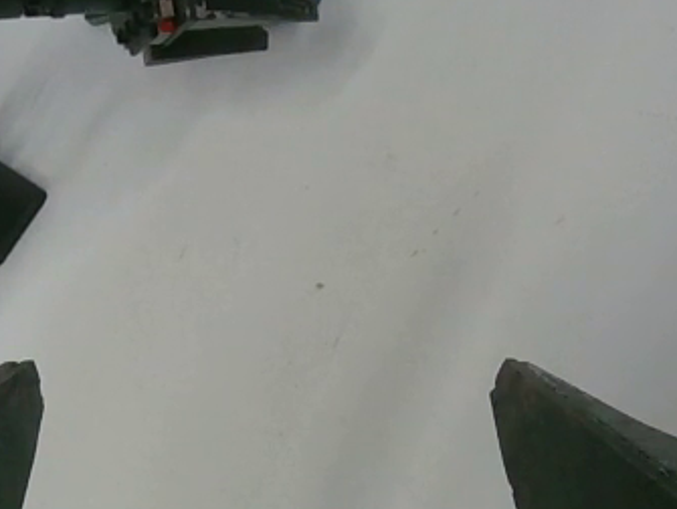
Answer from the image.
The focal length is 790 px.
Guess how far the spot at (43, 471) is from the lens. No need to be exact. Write numbers in words.
forty-eight centimetres
Distance from the spot at (443, 388) to the spot at (457, 174)? No need to be exact. Write numbers in words.
twelve centimetres
Determine the distance from the spot at (673, 57) to the spot at (459, 404). No need to be exact. Write numbers in words.
twenty-one centimetres
Distance of the spot at (637, 346) from the lens? No need to be exact. Write numbers in words.
thirty-seven centimetres
